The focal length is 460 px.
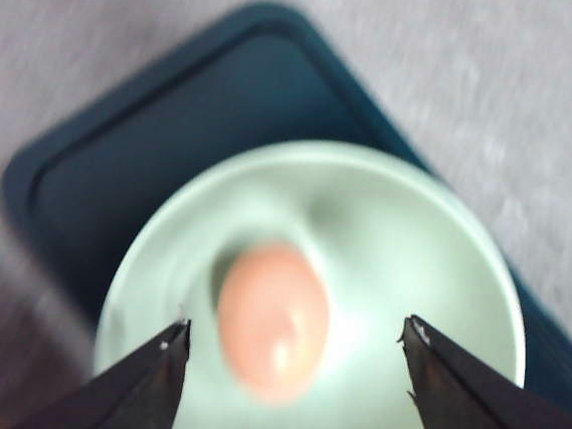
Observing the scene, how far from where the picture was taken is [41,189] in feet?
0.69

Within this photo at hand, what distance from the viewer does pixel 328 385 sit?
7.90 inches

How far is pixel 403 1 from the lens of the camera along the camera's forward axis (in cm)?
22.9

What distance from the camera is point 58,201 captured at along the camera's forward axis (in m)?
0.21

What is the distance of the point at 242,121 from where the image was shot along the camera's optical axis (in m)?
0.22

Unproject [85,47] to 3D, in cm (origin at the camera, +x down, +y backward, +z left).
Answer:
(-7.9, -22.2, 9.4)

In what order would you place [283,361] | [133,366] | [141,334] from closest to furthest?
1. [133,366]
2. [141,334]
3. [283,361]

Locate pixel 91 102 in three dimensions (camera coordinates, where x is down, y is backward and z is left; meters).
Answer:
(-0.050, -0.212, 0.088)

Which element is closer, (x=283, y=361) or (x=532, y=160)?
(x=283, y=361)

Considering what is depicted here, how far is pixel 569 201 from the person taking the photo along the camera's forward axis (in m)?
0.22

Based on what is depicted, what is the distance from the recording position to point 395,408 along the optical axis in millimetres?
184

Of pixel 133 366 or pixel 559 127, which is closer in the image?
pixel 133 366

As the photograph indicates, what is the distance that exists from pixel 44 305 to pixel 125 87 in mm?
103

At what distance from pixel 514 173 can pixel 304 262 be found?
0.374 ft

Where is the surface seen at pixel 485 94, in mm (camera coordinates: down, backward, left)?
(-59, -225, -98)

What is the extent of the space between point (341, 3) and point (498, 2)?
80 mm

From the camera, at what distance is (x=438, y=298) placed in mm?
176

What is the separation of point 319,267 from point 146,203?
8.3cm

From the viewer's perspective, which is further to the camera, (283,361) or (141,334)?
(283,361)

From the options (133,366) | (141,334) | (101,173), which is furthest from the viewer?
(101,173)

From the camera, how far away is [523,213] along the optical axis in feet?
0.71

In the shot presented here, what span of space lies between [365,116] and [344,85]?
17 millimetres

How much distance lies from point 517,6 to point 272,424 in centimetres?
23.5
